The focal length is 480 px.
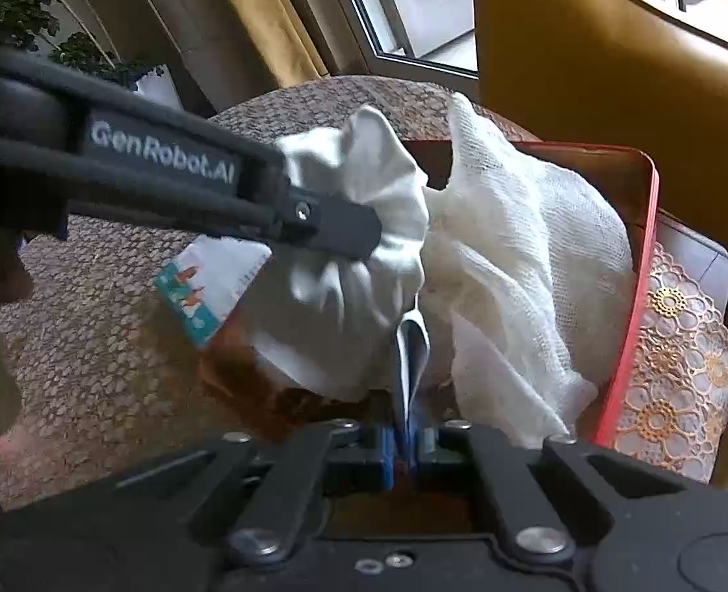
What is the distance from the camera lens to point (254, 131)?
1.805 ft

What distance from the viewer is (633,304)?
0.510ft

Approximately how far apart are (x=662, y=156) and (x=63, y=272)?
0.77 metres

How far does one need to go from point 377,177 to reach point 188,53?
183.0cm

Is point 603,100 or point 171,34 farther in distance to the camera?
point 171,34

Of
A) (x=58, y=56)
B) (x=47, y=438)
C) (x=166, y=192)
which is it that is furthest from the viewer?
(x=58, y=56)

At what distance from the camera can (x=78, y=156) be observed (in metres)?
0.07

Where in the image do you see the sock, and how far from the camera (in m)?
(337, 313), 0.164 m

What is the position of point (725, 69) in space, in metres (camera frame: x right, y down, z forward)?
(0.390, -0.250, 0.375)

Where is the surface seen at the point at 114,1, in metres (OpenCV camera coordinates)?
(-1.004, -1.130, 1.446)

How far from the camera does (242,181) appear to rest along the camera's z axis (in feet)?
0.33

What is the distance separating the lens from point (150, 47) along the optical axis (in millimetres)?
1627

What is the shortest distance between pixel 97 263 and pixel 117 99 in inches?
20.35

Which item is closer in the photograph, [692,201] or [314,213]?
[314,213]

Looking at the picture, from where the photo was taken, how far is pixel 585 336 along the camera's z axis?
0.533ft

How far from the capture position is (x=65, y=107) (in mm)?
69

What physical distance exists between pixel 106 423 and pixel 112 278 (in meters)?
0.20

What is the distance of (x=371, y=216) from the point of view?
0.16 metres
